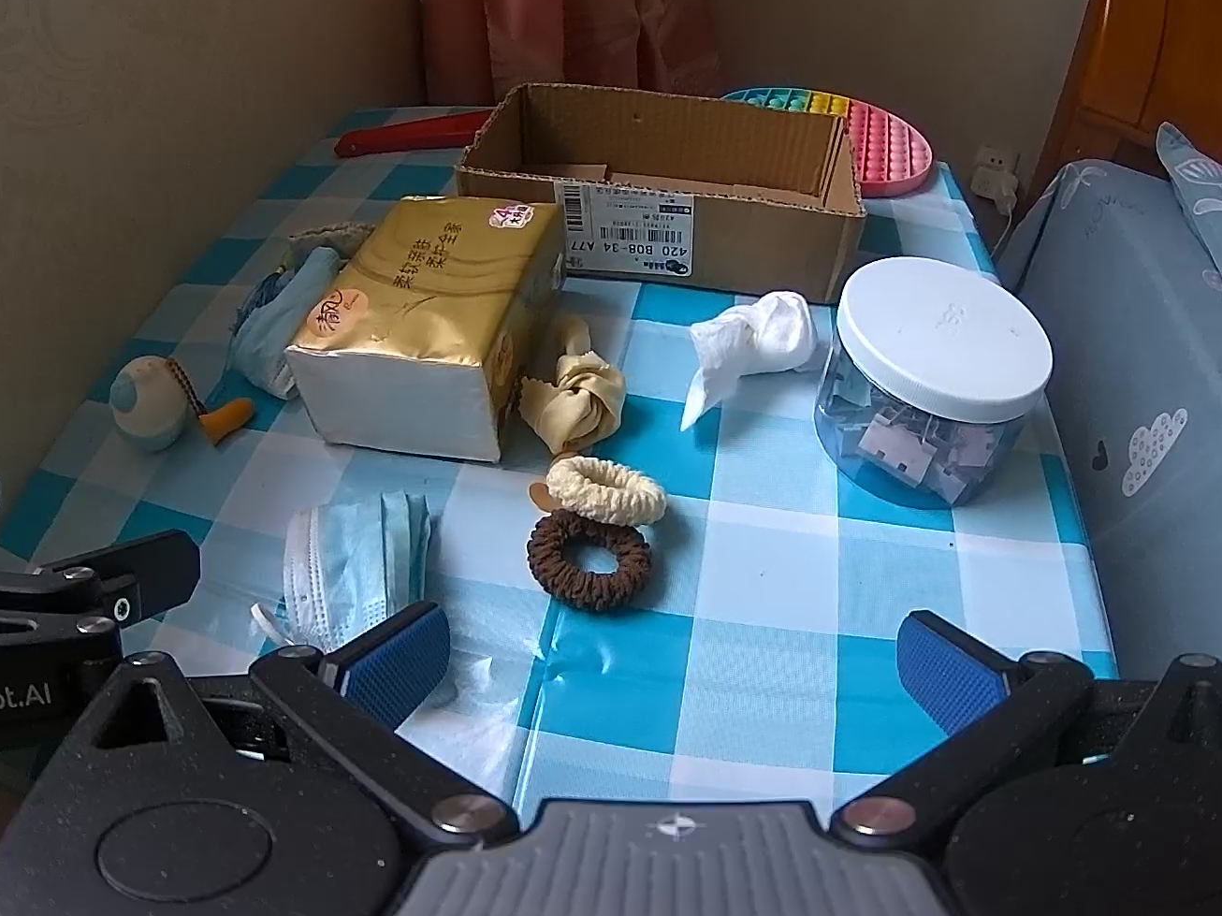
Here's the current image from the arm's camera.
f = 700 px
If a gradient fades the image to black at its top edge, which of the white-lidded jar at pixel (936, 369) or the brown knitted hair scrunchie at pixel (583, 588) would be dimmed more? the white-lidded jar
If the brown knitted hair scrunchie at pixel (583, 588) and the white-lidded jar at pixel (936, 369) were packed in a box in reverse order from how the photo shows them, which side would the white-lidded jar at pixel (936, 369) be on, left or right? left
A crop window is centered on the white-lidded jar at pixel (936, 369). To re-center it on the cream knitted hair scrunchie at pixel (603, 490), which way should it slide, left or right? left
If the screen darkens row by row starting at the top, which of the brown knitted hair scrunchie at pixel (583, 588) or the white-lidded jar at pixel (936, 369) goes dark first? the white-lidded jar
Suppose each object is pasted where the other one was. Is the cream knitted hair scrunchie at pixel (603, 490) now to the right or left of the gold tissue pack at pixel (411, 352)? left
From the point of view of a person staring straight into this camera, is the gold tissue pack at pixel (411, 352) toward their left or right? right
